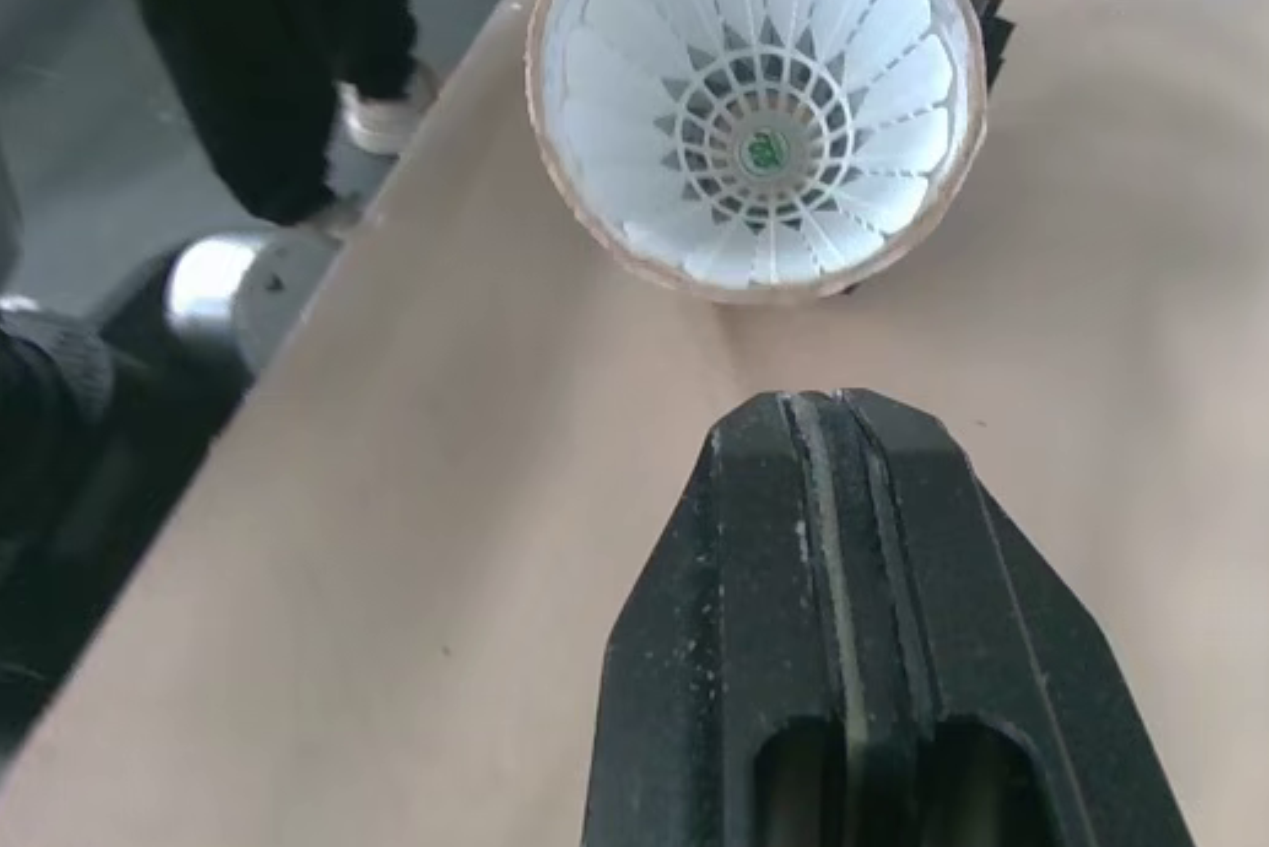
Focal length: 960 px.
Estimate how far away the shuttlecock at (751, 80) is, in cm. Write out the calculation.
Real size ≈ 8.3 cm
Endpoints: (532, 99), (982, 62)
Size in pixels = sqrt((982 - 532)^2 + (99 - 62)^2) = 452 px
Depth = focal length * real size / size in pixels = 960 * 8.3 / 452 = 17.6 cm
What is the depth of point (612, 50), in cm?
18.6
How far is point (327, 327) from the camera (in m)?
0.28
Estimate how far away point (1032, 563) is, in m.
0.07
